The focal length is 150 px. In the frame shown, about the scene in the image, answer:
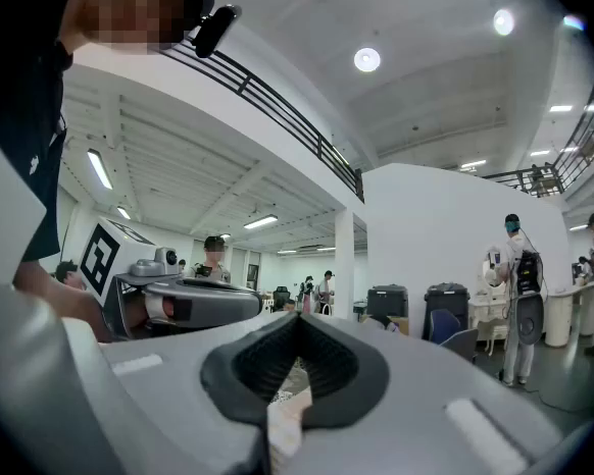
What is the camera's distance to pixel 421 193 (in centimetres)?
247.9

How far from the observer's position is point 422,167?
2.536m

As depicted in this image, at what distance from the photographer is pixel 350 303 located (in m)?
2.168

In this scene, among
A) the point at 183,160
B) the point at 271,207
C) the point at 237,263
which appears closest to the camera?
the point at 183,160

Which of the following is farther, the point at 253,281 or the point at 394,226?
the point at 253,281

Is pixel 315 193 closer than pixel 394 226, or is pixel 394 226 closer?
pixel 315 193

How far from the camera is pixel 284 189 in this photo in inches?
99.98

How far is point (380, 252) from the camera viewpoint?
2815 millimetres

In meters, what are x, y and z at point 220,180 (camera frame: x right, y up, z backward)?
(-1.252, 0.934, -2.321)

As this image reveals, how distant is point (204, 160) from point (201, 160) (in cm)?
4.7

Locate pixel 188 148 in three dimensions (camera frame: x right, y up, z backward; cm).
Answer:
(-137.9, 113.3, -157.0)

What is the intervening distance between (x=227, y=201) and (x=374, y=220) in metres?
2.933

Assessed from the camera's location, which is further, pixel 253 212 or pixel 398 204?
pixel 253 212

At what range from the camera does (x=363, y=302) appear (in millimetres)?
3711

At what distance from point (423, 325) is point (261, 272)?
5.799 metres

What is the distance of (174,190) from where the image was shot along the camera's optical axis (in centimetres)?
256.0

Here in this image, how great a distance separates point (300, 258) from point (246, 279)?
8.361 ft

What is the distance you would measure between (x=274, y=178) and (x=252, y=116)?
1.024m

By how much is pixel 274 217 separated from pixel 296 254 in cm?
386.8

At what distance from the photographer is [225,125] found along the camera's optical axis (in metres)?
1.127

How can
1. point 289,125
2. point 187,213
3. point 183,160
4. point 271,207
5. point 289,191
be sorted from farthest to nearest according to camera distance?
point 187,213 > point 271,207 > point 289,191 > point 289,125 > point 183,160

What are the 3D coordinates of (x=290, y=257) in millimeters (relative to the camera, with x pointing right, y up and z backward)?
(-304, -915, -7045)

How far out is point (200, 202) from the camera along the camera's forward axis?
3.101 meters
